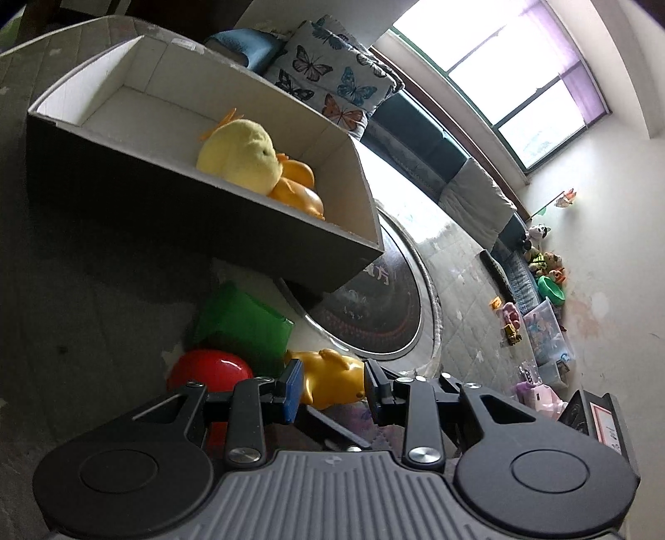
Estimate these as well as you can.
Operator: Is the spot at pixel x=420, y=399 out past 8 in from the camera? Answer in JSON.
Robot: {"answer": false}
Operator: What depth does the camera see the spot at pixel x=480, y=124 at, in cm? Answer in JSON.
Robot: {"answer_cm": 224.0}
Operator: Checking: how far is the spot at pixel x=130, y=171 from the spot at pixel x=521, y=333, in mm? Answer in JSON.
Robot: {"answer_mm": 799}
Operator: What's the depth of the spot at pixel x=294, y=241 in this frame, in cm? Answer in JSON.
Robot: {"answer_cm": 21.5}
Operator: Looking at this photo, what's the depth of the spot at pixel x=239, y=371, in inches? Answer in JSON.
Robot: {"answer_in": 6.3}
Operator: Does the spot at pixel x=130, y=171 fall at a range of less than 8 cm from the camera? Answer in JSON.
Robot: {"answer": false}
